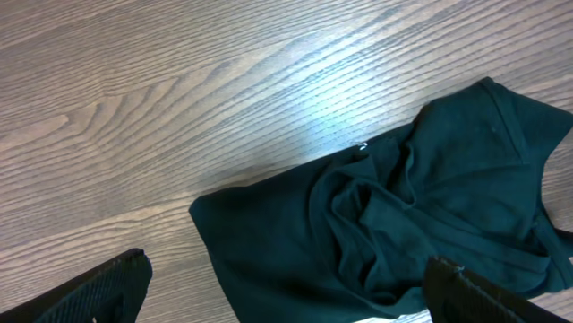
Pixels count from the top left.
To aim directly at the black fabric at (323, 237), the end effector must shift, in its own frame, down.
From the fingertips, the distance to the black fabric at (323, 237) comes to 6.9 inches.
